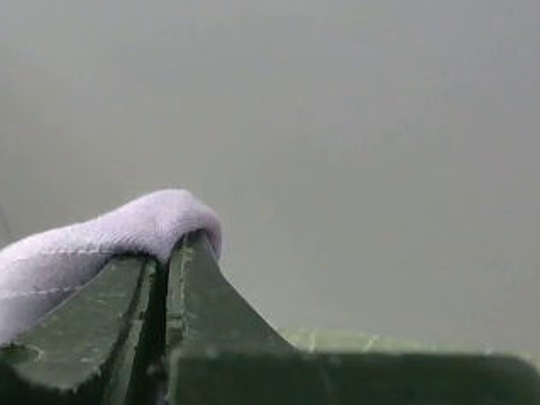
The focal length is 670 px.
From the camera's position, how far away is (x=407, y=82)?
76.5 centimetres

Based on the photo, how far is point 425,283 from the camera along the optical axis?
91.6 centimetres

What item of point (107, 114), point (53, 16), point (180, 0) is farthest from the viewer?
point (107, 114)

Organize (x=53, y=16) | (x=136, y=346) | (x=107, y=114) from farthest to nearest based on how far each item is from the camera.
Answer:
(x=107, y=114) > (x=53, y=16) > (x=136, y=346)

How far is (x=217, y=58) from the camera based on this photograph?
0.830m

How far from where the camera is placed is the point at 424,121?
78.5 centimetres

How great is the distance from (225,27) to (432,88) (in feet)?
0.829

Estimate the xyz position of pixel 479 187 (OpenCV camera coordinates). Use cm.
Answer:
(24.3, -1.9, 80.9)

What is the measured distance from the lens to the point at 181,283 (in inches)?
3.96

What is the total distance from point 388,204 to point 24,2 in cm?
56.7

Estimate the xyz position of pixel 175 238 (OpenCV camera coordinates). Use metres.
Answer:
(-0.018, 0.007, 0.125)

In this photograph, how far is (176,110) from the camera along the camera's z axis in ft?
2.948

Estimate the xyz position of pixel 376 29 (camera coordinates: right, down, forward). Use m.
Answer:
(0.117, -0.191, 0.742)

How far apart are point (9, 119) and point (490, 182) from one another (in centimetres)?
71.5

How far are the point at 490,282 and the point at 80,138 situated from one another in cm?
60.7

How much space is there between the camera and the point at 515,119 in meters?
0.747

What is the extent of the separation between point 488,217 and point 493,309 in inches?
5.53

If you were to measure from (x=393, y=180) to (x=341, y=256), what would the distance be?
5.99 inches

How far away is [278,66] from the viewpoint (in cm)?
80.8

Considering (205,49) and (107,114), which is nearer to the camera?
(205,49)

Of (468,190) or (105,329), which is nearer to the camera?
(105,329)

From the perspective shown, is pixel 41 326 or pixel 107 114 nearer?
pixel 41 326

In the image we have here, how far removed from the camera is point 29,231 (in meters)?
1.166
